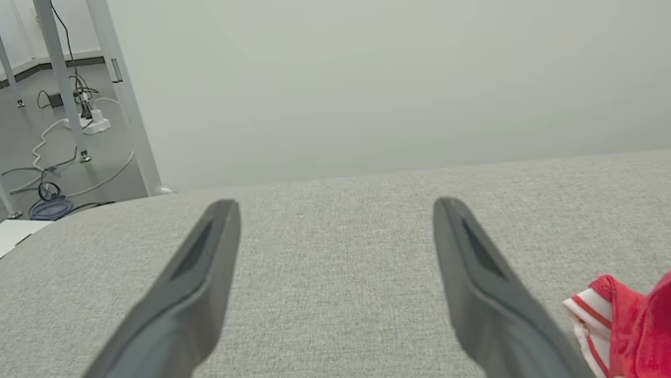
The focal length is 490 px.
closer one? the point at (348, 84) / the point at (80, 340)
The point at (80, 340)
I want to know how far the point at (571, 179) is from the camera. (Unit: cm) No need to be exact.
Around 44 centimetres
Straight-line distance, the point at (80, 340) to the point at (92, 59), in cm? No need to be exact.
Around 272 centimetres
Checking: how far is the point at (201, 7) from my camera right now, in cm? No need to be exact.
Around 65 centimetres
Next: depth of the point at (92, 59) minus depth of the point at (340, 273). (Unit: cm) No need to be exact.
Around 228 centimetres
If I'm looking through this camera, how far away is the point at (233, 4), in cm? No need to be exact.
Around 64 centimetres
